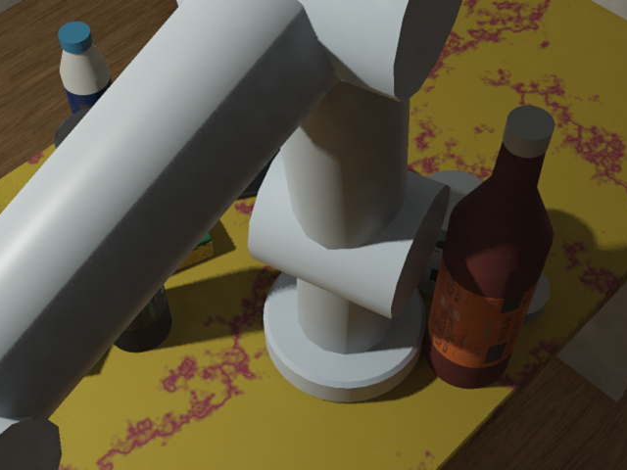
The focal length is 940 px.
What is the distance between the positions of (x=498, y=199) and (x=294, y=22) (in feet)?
0.868

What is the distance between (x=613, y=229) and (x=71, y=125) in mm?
528

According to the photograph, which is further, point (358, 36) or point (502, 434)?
point (502, 434)

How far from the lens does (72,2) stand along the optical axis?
2.170 m

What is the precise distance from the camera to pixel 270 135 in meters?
0.446

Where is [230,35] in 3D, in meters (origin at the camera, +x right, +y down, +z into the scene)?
(-0.038, -0.091, 0.425)

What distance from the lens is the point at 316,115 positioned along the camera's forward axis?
519mm

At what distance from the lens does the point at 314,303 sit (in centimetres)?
75.2

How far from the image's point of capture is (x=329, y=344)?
0.791 metres

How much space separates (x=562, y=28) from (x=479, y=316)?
0.499 meters

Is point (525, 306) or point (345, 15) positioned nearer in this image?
point (345, 15)

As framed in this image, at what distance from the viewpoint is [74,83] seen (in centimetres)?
89.3

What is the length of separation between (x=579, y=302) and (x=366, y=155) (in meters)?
0.395

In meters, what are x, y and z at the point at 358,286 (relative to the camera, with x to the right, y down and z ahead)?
(0.032, 0.037, 0.675)

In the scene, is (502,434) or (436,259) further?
(502,434)

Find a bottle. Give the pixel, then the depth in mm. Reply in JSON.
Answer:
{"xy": [492, 259], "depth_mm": 666}

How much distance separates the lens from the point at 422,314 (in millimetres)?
825

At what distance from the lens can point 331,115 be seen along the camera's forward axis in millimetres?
517
